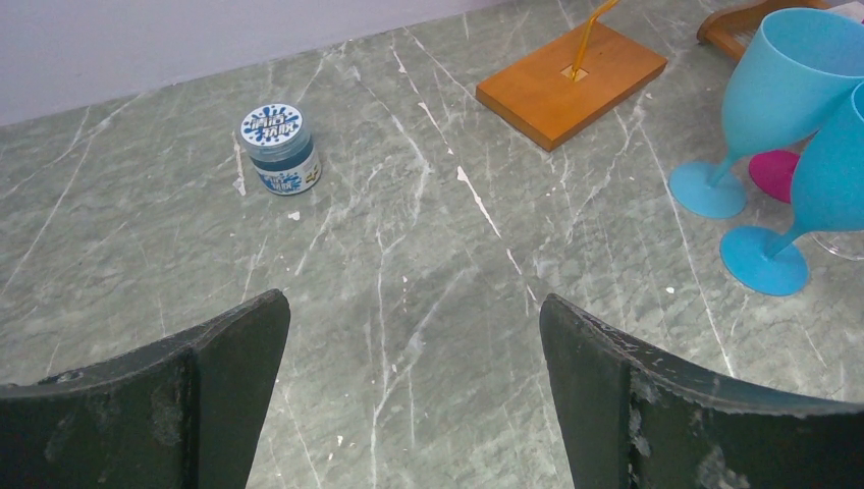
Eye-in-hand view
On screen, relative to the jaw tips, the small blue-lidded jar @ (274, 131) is higher.
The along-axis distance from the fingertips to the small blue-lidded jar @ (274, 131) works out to 26.2 cm.
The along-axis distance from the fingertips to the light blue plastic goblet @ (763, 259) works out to 16.8 cm.
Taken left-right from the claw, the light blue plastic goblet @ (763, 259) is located 31.2 cm to the right.
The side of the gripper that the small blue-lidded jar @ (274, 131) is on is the left.
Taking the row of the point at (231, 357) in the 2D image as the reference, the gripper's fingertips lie above it.
